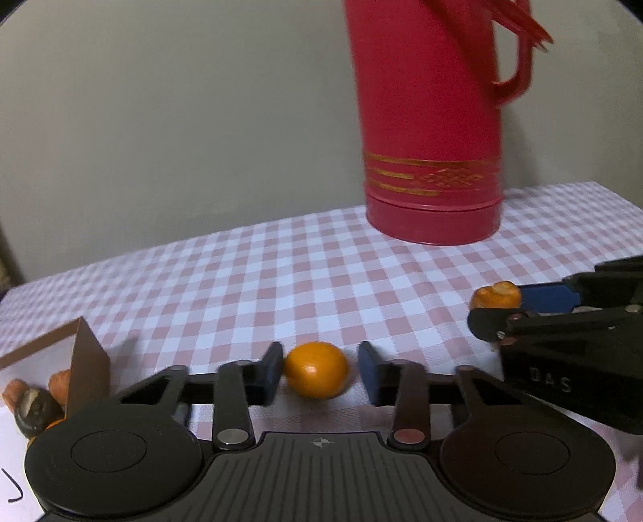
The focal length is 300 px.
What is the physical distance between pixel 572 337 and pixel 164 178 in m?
0.43

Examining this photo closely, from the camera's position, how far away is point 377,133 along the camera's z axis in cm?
24.7

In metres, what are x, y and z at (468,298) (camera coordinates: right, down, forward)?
(0.106, 0.016, 0.199)

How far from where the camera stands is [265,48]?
276 millimetres

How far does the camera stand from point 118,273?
0.32 metres

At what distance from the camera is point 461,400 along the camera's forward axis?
7.8 centimetres

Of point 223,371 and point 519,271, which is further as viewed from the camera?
point 519,271

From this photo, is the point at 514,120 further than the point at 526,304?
Yes

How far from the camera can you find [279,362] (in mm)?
132

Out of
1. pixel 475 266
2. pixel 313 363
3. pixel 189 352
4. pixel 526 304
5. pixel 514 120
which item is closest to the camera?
pixel 313 363

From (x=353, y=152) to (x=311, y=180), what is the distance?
65 millimetres

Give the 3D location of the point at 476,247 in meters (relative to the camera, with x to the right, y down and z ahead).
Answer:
(0.143, -0.027, 0.252)

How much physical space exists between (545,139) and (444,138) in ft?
1.02

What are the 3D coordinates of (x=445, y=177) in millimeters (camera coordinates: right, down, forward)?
(105, -84, 229)

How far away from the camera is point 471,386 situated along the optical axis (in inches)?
3.18

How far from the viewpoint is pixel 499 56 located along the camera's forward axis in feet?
0.91

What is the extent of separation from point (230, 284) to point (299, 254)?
0.232 ft

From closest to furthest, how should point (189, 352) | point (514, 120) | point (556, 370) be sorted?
1. point (556, 370)
2. point (189, 352)
3. point (514, 120)

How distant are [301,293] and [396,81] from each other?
0.19 metres

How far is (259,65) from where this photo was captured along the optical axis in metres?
0.29

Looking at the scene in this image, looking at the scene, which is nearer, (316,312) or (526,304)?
(526,304)

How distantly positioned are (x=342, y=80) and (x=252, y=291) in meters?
0.27

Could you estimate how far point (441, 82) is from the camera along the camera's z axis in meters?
0.18
